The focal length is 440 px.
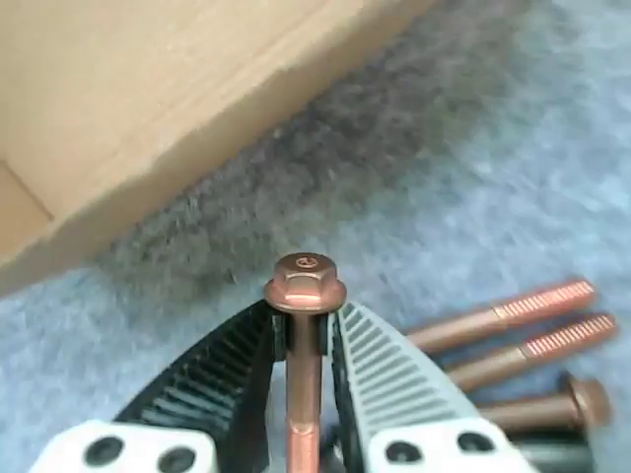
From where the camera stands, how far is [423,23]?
12.3cm

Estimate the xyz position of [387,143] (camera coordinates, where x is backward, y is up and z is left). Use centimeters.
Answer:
(-13.1, 2.7, -2.1)

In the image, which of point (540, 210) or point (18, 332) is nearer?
point (540, 210)

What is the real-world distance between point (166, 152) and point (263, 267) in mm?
72

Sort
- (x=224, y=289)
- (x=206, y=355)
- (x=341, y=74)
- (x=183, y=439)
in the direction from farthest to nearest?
(x=224, y=289), (x=341, y=74), (x=206, y=355), (x=183, y=439)

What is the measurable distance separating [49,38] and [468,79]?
121 mm

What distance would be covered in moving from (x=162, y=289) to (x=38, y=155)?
56 mm

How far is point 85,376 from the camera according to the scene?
157mm

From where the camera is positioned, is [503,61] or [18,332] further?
[18,332]

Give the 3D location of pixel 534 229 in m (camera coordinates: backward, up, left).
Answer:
(-0.133, 0.002, -0.065)

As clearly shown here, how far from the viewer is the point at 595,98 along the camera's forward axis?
0.404ft

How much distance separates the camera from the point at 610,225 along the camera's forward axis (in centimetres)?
13.1

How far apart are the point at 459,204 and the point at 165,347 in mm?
107

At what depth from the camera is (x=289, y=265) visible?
11.1 cm

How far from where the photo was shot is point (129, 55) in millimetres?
129

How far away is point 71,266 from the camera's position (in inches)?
5.42

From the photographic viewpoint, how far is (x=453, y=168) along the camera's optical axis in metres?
0.131
